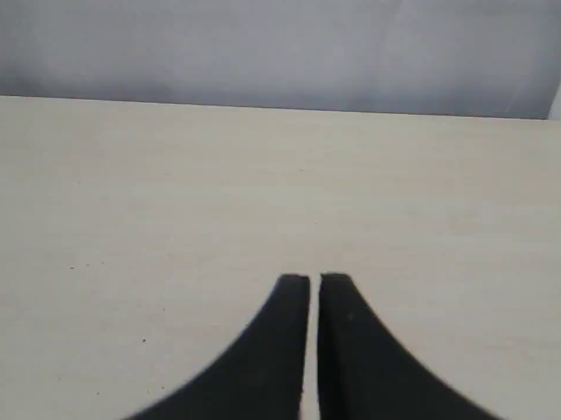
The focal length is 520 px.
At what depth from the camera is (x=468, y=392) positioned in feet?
1.038

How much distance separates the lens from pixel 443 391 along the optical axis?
71 millimetres

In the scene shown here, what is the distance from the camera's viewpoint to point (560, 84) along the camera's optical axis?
66.2cm

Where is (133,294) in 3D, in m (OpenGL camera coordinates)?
(-0.107, -0.061, -0.389)

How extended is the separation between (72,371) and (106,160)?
0.280 m

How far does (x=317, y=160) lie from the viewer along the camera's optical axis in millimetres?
566

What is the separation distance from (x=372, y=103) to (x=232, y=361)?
0.668 m

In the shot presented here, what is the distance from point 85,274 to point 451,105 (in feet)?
1.709

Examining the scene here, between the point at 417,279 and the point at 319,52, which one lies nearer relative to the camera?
the point at 417,279

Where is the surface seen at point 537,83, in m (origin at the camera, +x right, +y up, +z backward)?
(0.340, 0.169, -0.678)

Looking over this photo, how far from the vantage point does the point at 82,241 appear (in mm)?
442

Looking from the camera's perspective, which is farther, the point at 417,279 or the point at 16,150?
the point at 16,150

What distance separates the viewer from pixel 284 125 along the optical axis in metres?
0.644

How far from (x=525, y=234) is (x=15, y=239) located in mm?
434

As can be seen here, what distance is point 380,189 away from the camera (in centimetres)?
51.5

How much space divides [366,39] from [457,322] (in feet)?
1.382

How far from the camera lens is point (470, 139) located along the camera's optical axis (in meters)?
0.616

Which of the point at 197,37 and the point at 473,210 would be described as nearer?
the point at 473,210

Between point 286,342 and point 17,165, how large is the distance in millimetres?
540

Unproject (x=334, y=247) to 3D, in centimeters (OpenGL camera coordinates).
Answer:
(4.5, -3.2, -43.7)

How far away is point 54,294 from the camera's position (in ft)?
1.278

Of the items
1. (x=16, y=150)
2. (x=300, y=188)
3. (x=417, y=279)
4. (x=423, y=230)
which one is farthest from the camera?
(x=16, y=150)

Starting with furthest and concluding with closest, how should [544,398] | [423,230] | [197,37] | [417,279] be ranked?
[197,37]
[423,230]
[417,279]
[544,398]
